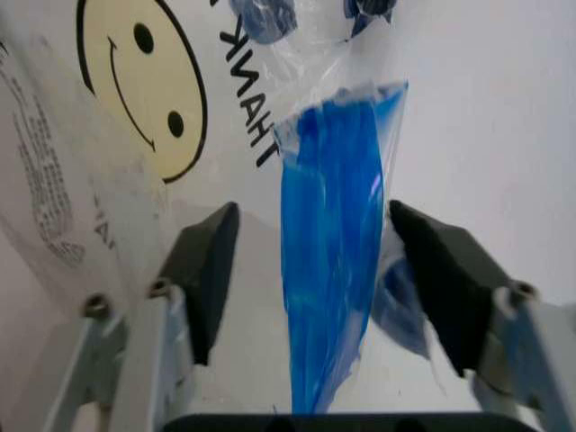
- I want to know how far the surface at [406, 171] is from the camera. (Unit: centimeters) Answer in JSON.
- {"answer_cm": 27}
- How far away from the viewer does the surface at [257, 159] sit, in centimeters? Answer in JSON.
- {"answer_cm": 30}
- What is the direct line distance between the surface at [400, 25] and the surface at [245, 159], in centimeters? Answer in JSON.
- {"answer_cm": 18}
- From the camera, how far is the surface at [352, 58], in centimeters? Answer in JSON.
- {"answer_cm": 28}
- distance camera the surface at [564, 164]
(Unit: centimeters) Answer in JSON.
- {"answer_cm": 24}
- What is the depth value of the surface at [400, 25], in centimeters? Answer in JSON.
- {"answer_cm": 27}
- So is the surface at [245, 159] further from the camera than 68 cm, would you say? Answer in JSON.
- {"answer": false}
